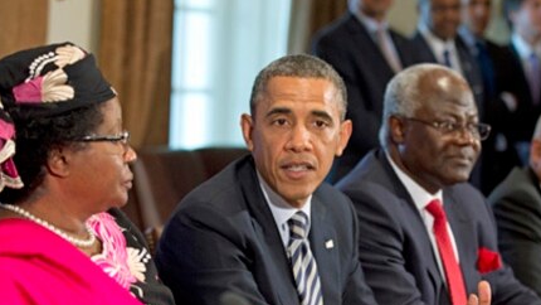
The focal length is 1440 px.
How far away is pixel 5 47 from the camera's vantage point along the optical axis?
4964 millimetres

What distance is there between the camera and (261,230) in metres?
3.16

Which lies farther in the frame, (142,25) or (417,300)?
(142,25)

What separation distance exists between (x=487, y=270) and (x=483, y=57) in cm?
327

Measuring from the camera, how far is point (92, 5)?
19.1 ft

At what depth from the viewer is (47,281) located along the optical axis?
245 cm

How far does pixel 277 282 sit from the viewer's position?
10.2 ft

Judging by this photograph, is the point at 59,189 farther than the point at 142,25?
No

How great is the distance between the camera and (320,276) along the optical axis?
10.6 feet

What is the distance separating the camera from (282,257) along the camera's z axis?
3.18 metres

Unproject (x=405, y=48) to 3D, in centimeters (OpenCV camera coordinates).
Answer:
(60, -46, 642)

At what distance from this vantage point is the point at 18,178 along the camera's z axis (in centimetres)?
254

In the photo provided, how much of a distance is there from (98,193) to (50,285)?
0.80ft

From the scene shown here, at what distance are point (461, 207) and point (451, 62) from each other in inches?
106

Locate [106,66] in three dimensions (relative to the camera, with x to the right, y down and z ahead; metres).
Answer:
(-0.66, -0.34, 5.80)

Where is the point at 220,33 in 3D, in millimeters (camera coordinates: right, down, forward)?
(-232, -556, 6774)

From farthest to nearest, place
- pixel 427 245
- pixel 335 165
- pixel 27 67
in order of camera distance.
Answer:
pixel 335 165 > pixel 427 245 > pixel 27 67

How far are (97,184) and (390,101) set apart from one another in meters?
1.58

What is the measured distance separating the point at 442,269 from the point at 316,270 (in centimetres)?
70

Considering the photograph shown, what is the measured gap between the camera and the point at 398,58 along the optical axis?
6381mm

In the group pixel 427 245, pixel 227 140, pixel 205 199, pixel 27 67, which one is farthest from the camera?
pixel 227 140

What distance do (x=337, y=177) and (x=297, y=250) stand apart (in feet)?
8.41

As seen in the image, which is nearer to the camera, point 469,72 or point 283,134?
point 283,134
